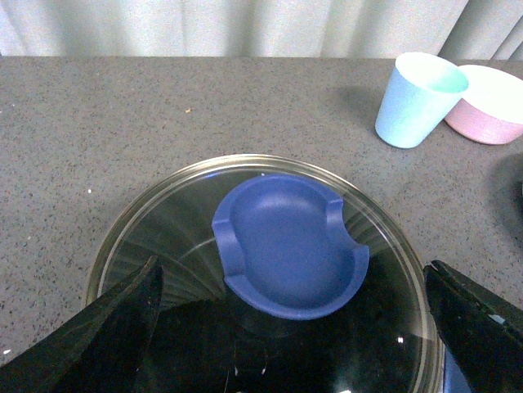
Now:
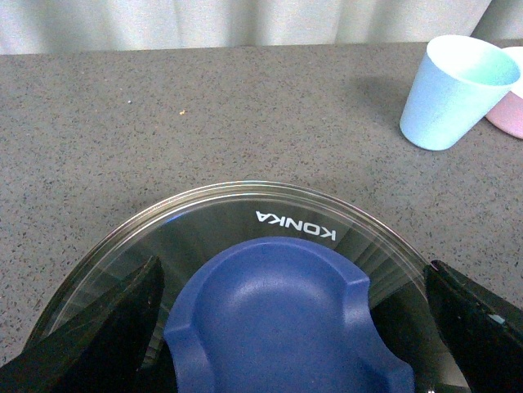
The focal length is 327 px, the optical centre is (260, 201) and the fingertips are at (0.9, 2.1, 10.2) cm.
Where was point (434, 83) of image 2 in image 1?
[401, 91]
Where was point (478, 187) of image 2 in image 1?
[439, 178]
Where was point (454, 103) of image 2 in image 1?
[418, 108]
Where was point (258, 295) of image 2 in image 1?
[268, 209]
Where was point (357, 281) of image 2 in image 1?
[335, 200]
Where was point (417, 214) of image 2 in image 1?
[388, 198]
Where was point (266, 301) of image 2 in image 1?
[275, 213]
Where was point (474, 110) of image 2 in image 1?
[434, 114]
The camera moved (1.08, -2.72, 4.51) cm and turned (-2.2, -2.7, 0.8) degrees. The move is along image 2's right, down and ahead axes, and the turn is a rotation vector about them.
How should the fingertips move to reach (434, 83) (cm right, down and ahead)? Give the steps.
In image 1: (401, 91)
Lens distortion: small
With the camera's turn undone = (401, 91) rotated by (2.2, 2.7, -0.8) degrees = (420, 72)
Disparity in x = 420 - 434 = -14 px
Pixels from centre = 420 - 260 = 160 px
Depth = (focal length * move right - pixels from centre * move ahead) / disparity = (327 * 1.08 - 160 * 4.51) / (-14) = (353.16 - 721.6) / (-14) = -368.44 / (-14) = 26.3 cm
Right of the camera ~ 14.1 cm
Down from the camera ~ -9.7 cm
From the fingertips = (right, down, depth) - fingertips = (14.1, -9.7, 26.3) - (0.9, 2.1, 10.2) = (13.2, -11.8, 16.1) cm
Between the fingers? no
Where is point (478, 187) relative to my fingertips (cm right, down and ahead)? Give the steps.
In image 1: (439, 178)
Lens distortion: small
With the camera's turn undone = (439, 178) rotated by (2.2, 2.7, -0.8) degrees = (460, 162)
Disparity in y = 162 - 187 = -25 px
Pixels from centre = 162 - 201 = -39 px
Depth = (focal length * move down - pixels from centre * move ahead) / disparity = (327 * (-2.72) - (-39) * 4.51) / (-25) = (-889.44 - (-175.89)) / (-25) = -713.55 / (-25) = 28.5 cm
Right of the camera ~ 19.2 cm
Down from the camera ~ -1.3 cm
From the fingertips = (right, down, depth) - fingertips = (19.2, -1.3, 28.5) - (0.9, 2.1, 10.2) = (18.3, -3.4, 18.3) cm
Between the fingers? no
